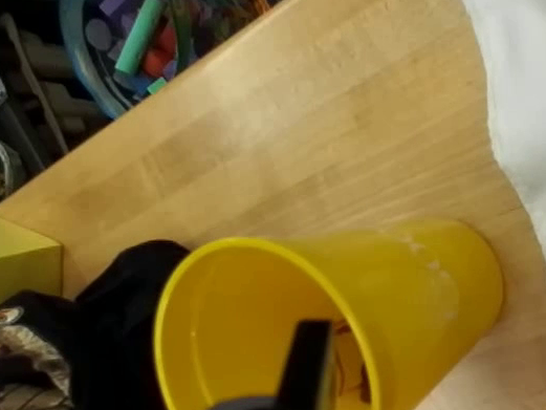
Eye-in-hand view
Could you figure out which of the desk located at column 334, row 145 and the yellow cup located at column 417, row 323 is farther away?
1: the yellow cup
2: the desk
2
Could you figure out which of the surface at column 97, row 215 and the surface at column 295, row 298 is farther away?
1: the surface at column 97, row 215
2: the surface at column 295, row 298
1
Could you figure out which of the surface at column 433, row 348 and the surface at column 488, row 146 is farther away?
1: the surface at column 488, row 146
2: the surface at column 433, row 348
1
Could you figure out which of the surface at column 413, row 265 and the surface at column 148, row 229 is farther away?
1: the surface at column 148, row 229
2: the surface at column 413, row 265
1
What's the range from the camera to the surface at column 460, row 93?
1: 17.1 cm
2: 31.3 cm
2
